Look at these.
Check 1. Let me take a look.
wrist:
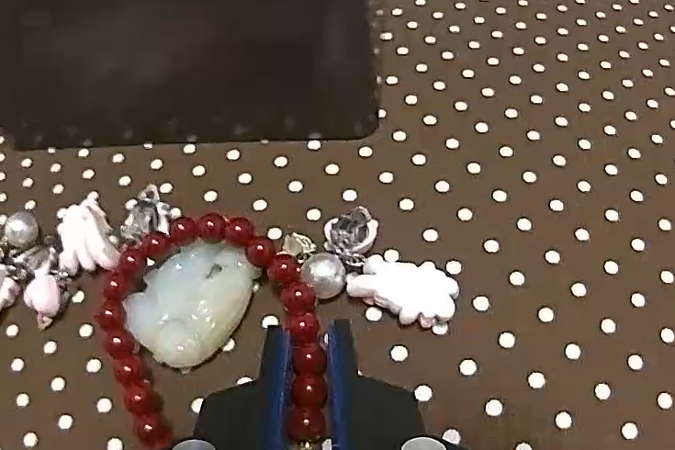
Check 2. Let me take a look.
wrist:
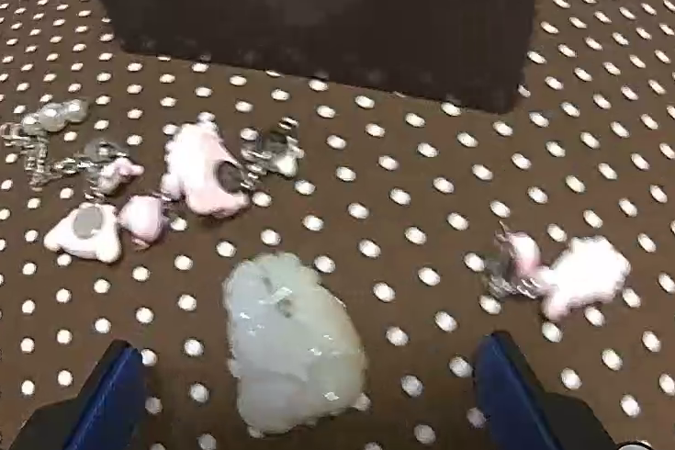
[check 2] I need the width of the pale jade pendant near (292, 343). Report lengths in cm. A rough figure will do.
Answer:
Somewhere near 3 cm.
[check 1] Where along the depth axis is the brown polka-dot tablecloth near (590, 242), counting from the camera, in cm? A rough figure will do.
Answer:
Looks like 14 cm.
